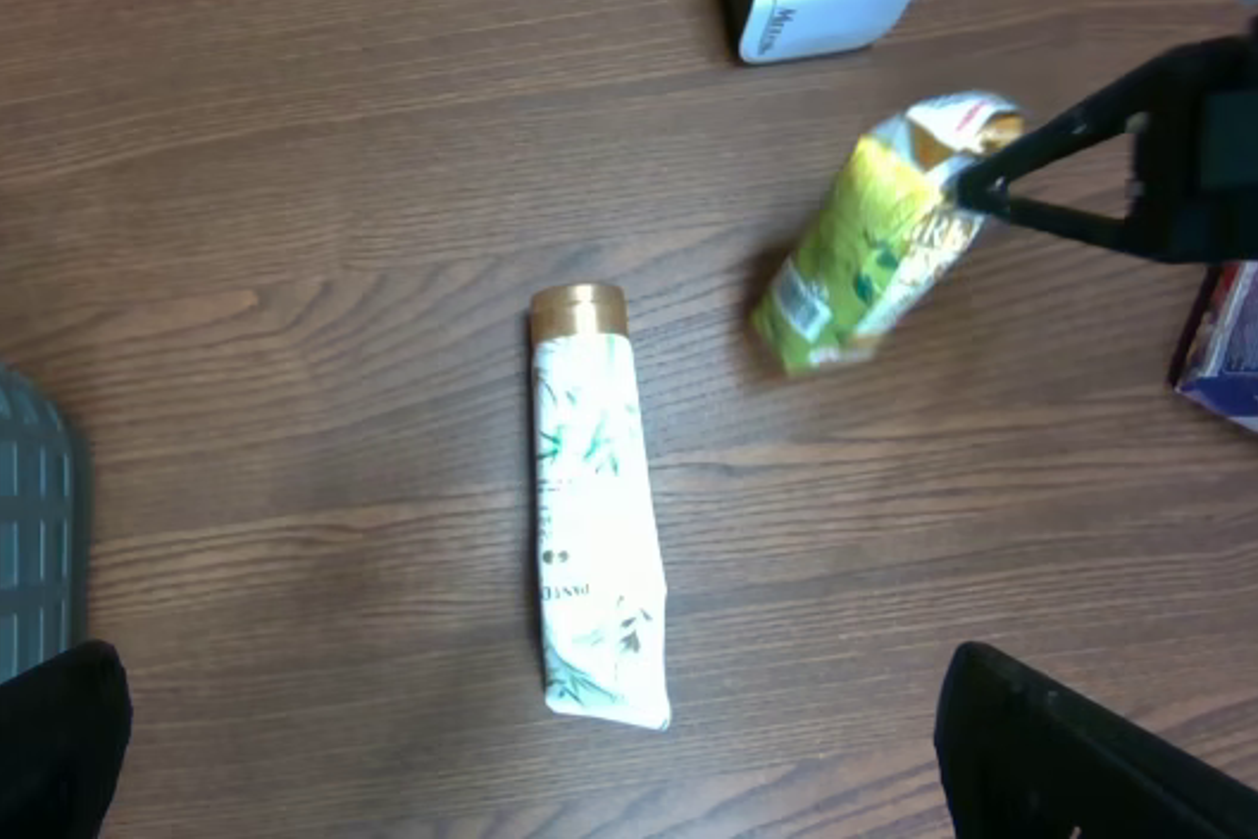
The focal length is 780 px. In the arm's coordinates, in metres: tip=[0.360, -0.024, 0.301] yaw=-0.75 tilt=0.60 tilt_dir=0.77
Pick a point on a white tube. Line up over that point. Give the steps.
White tube: at (592, 506)
Spot straight below the gripper: (495, 564)
Gap right in the image ≈ 0.044 m
Gap up in the image ≈ 0.030 m
Image right, in the arm's axes = (cos(yaw), sin(yaw)) = (cos(-0.75), sin(-0.75)) = (0.732, -0.682)
Image up, in the arm's axes = (-sin(yaw), cos(yaw)) = (0.682, 0.732)
Move = gap right × image right + gap up × image up = 0.044 × (0.732, -0.682) + 0.030 × (0.682, 0.732) = (0.053, -0.008) m
Goal = tip + move = (0.360, -0.024) + (0.053, -0.008) = (0.413, -0.032) m
Distance to move = √(0.053² + (-0.008)²) = 0.054 m
Lined up before moving (within 0.02 m)? 0.054 ≥ 0.02, so no
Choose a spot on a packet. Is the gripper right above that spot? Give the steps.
Packet: at (868, 263)
Spot straight below the gripper: (495, 564)
Gap right in the image ≈ 0.151 m
Gap up in the image ≈ 0.127 m
Image right, in the arm's axes = (cos(yaw), sin(yaw)) = (cos(-0.75), sin(-0.75)) = (0.732, -0.682)
Image up, in the arm's axes = (-sin(yaw), cos(yaw)) = (0.682, 0.732)
Move = gap right × image right + gap up × image up = 0.151 × (0.732, -0.682) + 0.127 × (0.682, 0.732) = (0.197, -0.010) m
Goal = tip + move = (0.360, -0.024) + (0.197, -0.010) = (0.557, -0.034) m
Distance to move = √(0.197² + (-0.010)²) = 0.197 m
Lined up (within 0.02 m)? 0.197 ≥ 0.02, so no
